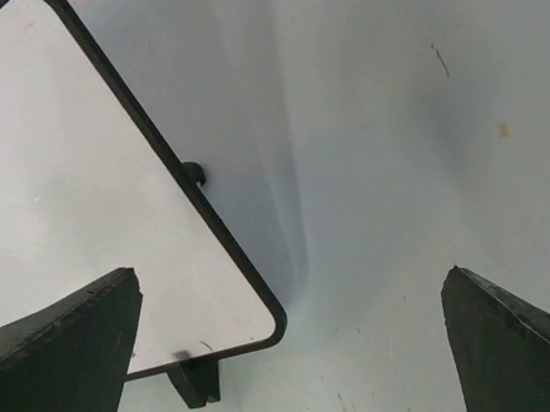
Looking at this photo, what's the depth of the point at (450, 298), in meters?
0.141 m
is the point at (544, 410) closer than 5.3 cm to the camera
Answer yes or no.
No
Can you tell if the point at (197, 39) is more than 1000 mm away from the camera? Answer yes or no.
No
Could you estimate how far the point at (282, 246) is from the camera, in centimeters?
32.6 cm
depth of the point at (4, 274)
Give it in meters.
0.330 m
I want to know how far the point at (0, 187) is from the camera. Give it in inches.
11.5 in
